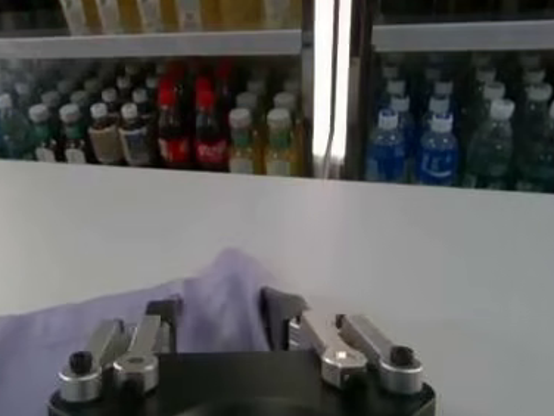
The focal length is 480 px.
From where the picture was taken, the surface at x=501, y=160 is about 815 mm away.
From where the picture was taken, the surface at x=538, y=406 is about 180 mm away.
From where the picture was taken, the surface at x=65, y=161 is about 972 mm away.
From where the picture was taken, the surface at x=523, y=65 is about 896 mm away.
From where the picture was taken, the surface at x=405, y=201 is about 272 mm away.
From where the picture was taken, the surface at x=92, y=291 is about 230 mm away.
